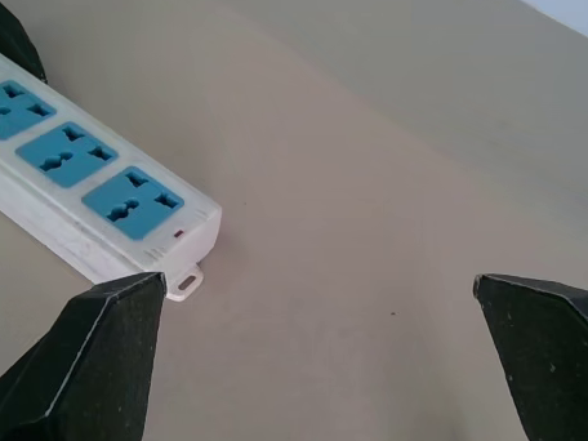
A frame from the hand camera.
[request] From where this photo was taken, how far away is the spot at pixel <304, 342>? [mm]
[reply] 253 millimeters
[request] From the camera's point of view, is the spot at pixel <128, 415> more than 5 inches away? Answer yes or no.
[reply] no
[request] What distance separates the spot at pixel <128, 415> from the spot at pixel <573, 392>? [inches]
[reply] 3 inches
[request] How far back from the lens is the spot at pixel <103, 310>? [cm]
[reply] 7 centimeters
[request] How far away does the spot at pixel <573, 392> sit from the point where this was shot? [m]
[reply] 0.07 meters
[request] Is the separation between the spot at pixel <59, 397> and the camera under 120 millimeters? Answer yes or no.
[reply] yes
